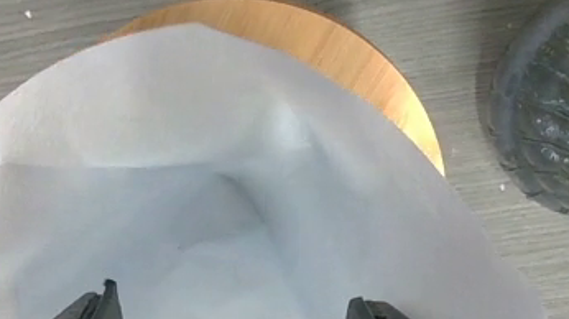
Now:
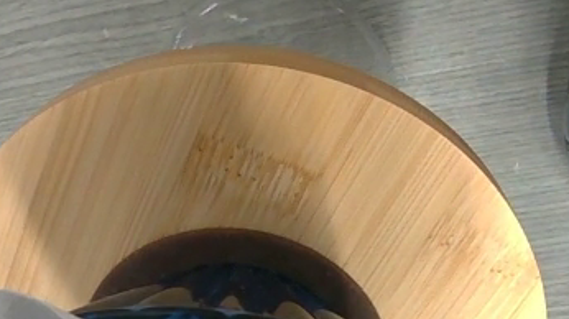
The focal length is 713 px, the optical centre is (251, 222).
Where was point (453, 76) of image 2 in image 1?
[404, 77]
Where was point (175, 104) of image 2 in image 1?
hidden
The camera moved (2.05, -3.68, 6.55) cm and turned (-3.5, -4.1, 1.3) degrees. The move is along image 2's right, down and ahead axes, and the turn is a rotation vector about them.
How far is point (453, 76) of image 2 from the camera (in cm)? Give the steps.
In image 1: (404, 77)
Lens distortion: small
Without the rotation = (404, 77) rotated by (3.5, 4.1, -1.3) degrees = (457, 24)
Parallax in y = 24 - 76 = -52 px
Pixels from centre = 24 - 222 = -198 px
Depth = (focal length * move down - pixels from centre * move ahead) / parallax = (713 * (-3.68) - (-198) * 6.55) / (-52) = (-2623.84 - (-1296.9)) / (-52) = -1326.94 / (-52) = 25.5 cm
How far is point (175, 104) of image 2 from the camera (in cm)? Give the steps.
In image 1: hidden, so can't triangulate
Depth ~ 12.7 cm
